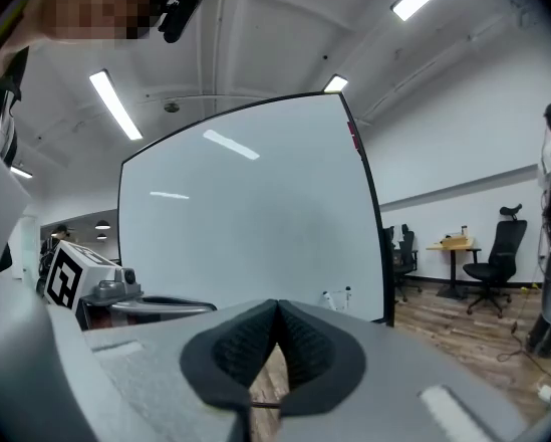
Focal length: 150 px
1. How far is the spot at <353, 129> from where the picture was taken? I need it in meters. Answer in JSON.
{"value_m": 0.477}
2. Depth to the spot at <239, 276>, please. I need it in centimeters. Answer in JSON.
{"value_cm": 49.3}
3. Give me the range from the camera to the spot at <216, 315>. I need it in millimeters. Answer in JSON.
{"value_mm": 76}
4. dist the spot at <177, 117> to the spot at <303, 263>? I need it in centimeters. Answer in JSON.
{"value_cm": 325.3}
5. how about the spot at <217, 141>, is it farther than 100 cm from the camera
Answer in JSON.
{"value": false}
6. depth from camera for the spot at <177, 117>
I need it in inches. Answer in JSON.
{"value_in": 85.8}
